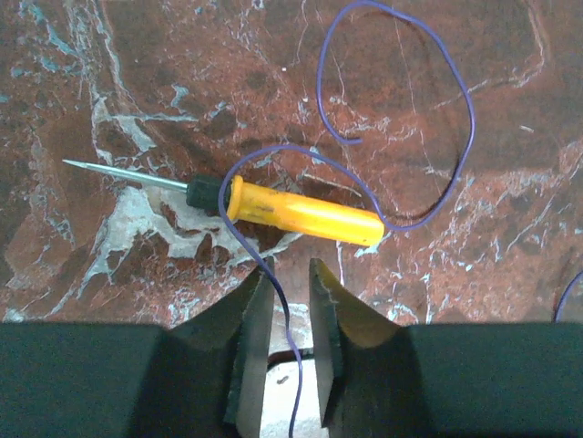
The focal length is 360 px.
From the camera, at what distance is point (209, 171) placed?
15.2 centimetres

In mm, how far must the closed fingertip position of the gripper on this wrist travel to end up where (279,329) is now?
39

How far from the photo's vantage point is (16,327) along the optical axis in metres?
0.034

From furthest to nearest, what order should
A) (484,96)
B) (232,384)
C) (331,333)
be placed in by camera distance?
(484,96), (331,333), (232,384)

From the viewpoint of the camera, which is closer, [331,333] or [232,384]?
[232,384]

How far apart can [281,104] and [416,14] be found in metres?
0.080

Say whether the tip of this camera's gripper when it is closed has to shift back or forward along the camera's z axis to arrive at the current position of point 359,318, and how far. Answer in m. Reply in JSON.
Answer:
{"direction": "back", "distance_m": 0.066}

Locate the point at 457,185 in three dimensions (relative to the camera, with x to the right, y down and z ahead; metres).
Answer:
(0.086, -0.018, 0.185)

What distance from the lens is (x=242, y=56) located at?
150 millimetres

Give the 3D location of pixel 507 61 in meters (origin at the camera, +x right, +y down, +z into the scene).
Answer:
(0.113, -0.083, 0.185)

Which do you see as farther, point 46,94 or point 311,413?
point 311,413

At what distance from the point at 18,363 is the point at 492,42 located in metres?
0.222

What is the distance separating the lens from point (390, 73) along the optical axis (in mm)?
168

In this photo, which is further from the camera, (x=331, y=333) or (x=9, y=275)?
(x=9, y=275)

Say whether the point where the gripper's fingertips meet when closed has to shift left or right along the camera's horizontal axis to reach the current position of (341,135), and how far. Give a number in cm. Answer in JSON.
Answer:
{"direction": "right", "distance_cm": 2.9}

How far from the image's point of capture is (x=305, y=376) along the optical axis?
175 mm

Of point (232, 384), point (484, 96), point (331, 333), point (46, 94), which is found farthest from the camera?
point (484, 96)

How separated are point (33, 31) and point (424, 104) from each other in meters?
0.167

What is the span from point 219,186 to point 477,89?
0.142 meters

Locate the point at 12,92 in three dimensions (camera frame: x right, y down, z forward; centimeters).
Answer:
(-10.4, -4.7, 13.0)

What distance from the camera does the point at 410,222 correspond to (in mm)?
181

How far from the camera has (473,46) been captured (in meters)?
0.178

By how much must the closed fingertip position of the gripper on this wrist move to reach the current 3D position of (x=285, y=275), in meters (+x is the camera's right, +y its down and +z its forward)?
(0.003, 0.008, 0.017)

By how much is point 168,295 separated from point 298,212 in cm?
6.7

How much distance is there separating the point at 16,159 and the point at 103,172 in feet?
0.098

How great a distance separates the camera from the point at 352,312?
89 mm

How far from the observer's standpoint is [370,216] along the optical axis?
6.25 inches
